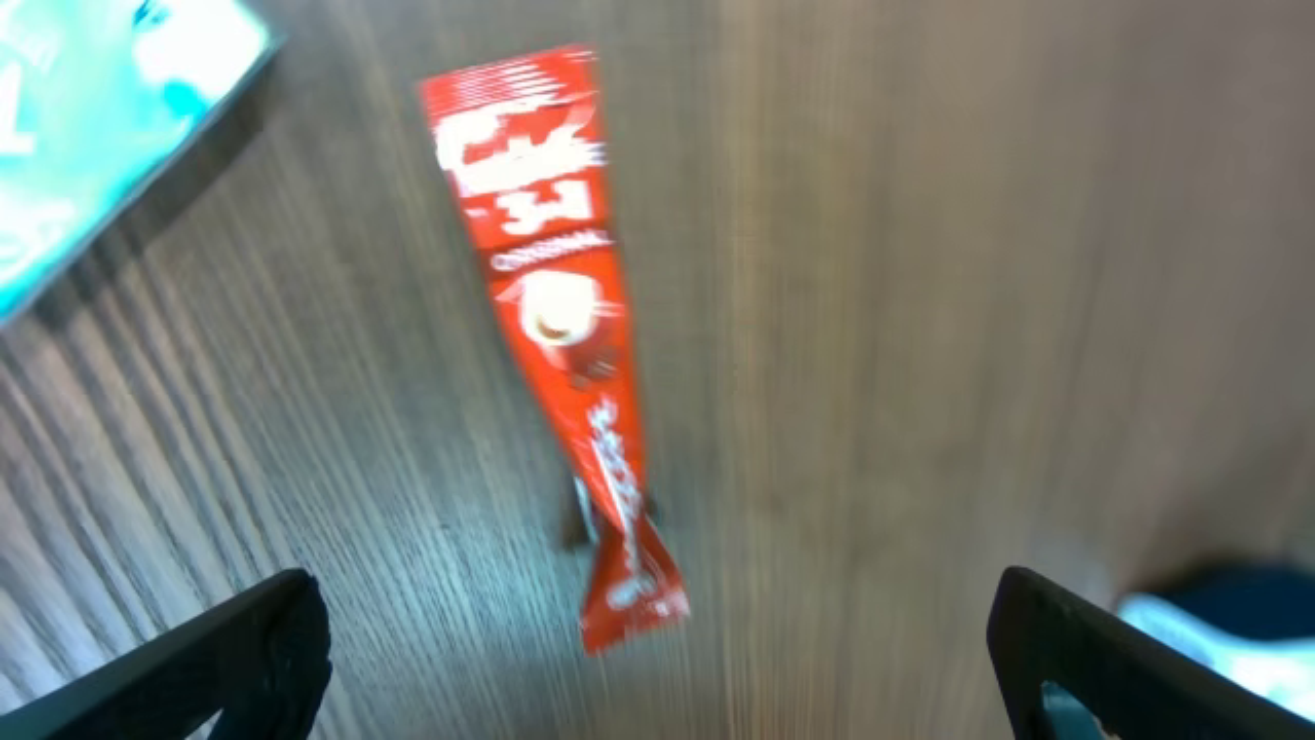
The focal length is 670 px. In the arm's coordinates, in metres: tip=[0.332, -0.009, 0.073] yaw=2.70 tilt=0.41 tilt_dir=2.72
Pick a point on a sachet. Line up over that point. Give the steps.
Sachet: pixel (566, 309)
Going straight down, the gripper lands at: (519, 369)
Error right in the picture ≈ 0.013 m
Error up in the picture ≈ 0.015 m
Picture right, in the arm's axes = (cos(yaw), sin(yaw)) = (cos(2.70), sin(2.70)) = (-0.904, 0.427)
Picture up, in the arm's axes = (-sin(yaw), cos(yaw)) = (-0.427, -0.904)
Move = error right · picture right + error up · picture up = 0.013 · (-0.904, 0.427) + 0.015 · (-0.427, -0.904) = (-0.018, -0.008) m
Goal = tip + move = (0.332, -0.009) + (-0.018, -0.008) = (0.314, -0.017) m
Length of the move = √((-0.018)² + (-0.008)²) = 0.01970 m
Lined up before moving (within 0.02 m)? 0.01970 < 0.02, so yes
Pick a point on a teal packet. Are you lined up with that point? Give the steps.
Teal packet: pixel (103, 124)
Going straight down, the gripper lands at: (519, 369)
Error right in the picture ≈ -0.063 m
Error up in the picture ≈ 0.062 m
Picture right, in the arm's axes = (cos(yaw), sin(yaw)) = (cos(2.70), sin(2.70)) = (-0.904, 0.427)
Picture up, in the arm's axes = (-sin(yaw), cos(yaw)) = (-0.427, -0.904)
Move = error right · picture right + error up · picture up = -0.063 · (-0.904, 0.427) + 0.062 · (-0.427, -0.904) = (0.030, -0.083) m
Goal = tip + move = (0.332, -0.009) + (0.030, -0.083) = (0.362, -0.092) m
Length of the move = √(0.030² + (-0.083)²) = 0.088 m
Lined up (within 0.02 m)? 0.088 ≥ 0.02, so no
